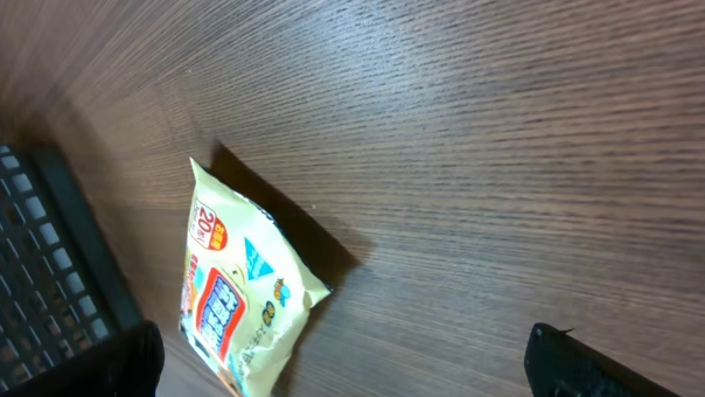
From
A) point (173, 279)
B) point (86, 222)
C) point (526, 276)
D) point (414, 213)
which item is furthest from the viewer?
point (86, 222)

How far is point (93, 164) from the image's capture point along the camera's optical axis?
16.64 inches

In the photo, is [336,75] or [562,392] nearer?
[562,392]

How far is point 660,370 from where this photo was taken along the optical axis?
5.39 inches

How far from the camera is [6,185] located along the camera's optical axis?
443 millimetres

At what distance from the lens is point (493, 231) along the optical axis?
15.6cm

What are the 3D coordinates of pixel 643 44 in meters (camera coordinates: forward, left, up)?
(0.107, -0.082, 0.043)

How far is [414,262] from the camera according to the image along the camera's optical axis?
188 mm

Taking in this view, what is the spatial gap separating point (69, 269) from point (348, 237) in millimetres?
466

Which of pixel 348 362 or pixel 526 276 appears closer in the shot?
pixel 526 276

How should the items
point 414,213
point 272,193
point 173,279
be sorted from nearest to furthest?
point 414,213, point 272,193, point 173,279

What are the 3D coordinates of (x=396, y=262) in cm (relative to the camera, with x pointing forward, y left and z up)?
(19.5, -2.2, -3.3)

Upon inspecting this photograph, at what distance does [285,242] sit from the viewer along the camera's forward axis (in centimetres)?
22.4

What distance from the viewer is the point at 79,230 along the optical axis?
497 millimetres

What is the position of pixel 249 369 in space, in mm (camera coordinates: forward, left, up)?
(271, 75, -124)

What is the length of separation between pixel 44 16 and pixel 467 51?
417 mm

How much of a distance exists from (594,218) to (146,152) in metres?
0.331

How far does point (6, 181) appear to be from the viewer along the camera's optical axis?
44.3cm

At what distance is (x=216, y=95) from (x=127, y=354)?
18.8 centimetres

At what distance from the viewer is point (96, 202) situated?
1.545 ft

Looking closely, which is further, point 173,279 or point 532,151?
point 173,279

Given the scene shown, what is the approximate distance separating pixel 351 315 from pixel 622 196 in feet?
0.524

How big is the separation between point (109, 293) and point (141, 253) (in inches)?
5.64
